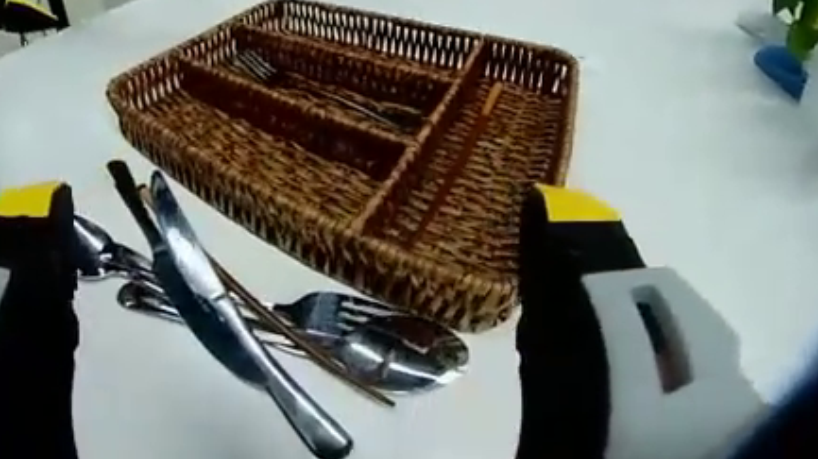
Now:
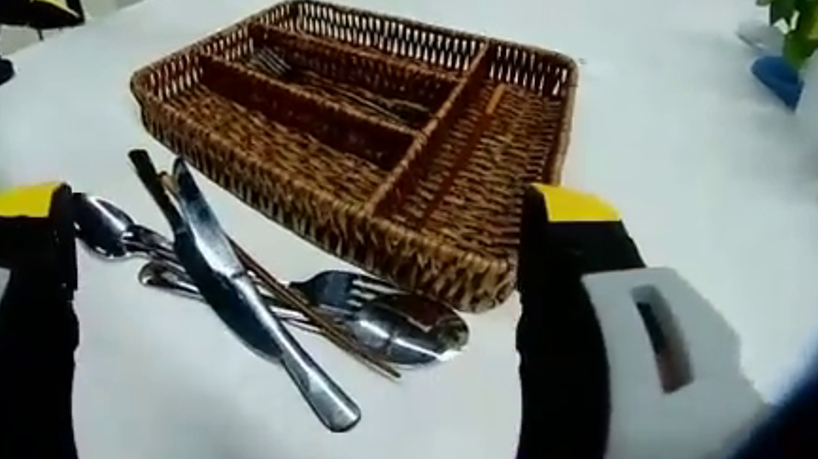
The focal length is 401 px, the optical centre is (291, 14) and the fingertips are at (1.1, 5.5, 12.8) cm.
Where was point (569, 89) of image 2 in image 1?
[570, 87]
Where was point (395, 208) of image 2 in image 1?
[387, 222]
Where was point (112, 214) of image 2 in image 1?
[88, 231]
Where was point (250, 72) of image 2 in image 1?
[231, 77]
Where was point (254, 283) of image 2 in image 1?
[236, 305]
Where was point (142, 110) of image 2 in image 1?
[120, 119]
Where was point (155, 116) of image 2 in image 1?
[133, 125]
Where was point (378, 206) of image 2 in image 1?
[368, 223]
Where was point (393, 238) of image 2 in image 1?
[384, 258]
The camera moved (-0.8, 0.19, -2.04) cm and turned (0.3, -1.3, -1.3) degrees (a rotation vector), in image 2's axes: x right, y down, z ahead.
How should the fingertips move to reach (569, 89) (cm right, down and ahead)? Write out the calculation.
In image 1: (570, 87)
Lens distortion: too large to triangulate
Depth by eye ≈ 27.1 cm
Right of the camera ≈ 23.2 cm
Down from the camera ≈ 6.3 cm
From the fingertips = (right, down, depth) - fingertips = (23.2, 6.3, 27.1) - (1.1, 5.5, 12.8) = (22.1, 0.8, 14.3) cm
Between the fingers? no
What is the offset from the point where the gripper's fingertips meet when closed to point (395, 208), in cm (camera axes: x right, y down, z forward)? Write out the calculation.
In image 1: (387, 222)
Lens distortion: too large to triangulate
Depth by eye ≈ 23.4 cm
Right of the camera ≈ 6.8 cm
Down from the camera ≈ 12.8 cm
From the fingertips = (right, down, depth) - fingertips = (6.8, 12.8, 23.4) - (1.1, 5.5, 12.8) = (5.7, 7.3, 10.6) cm
Between the fingers? no
